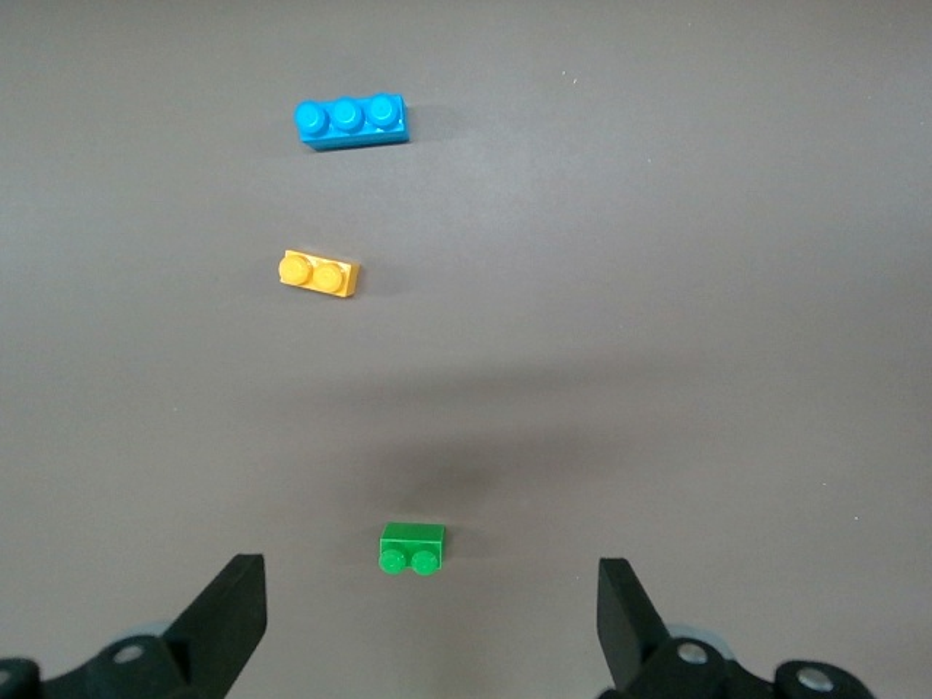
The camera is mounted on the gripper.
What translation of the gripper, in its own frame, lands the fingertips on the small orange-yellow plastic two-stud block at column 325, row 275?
Left 12.2 centimeters, up 10.4 centimeters, forward 35.7 centimeters
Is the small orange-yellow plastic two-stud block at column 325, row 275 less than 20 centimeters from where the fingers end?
Nope
